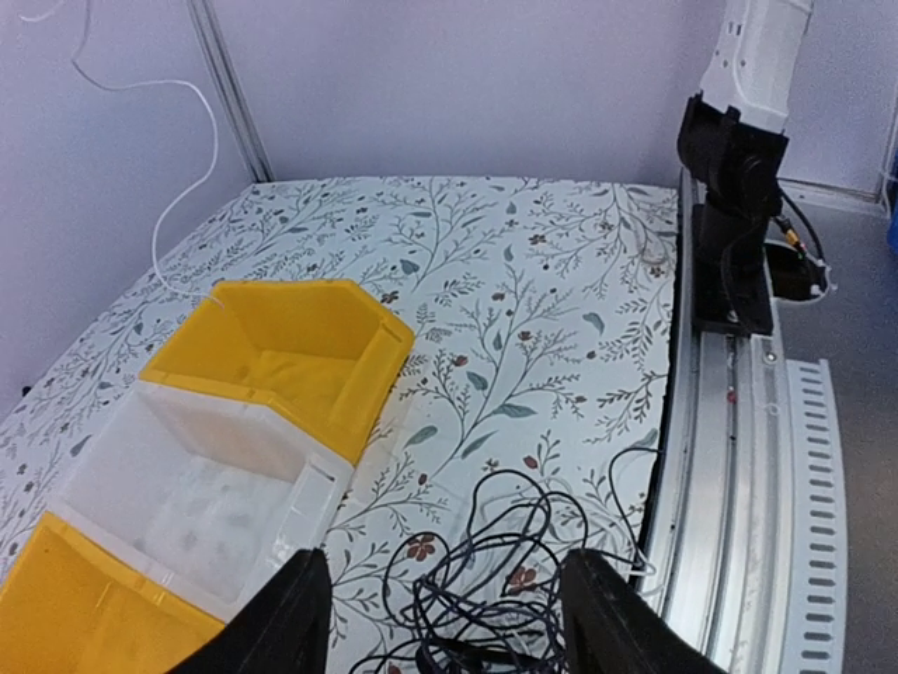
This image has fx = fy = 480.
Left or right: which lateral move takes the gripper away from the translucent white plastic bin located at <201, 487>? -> right
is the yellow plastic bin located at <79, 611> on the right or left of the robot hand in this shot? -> left
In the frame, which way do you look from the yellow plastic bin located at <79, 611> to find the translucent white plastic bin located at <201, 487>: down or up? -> up
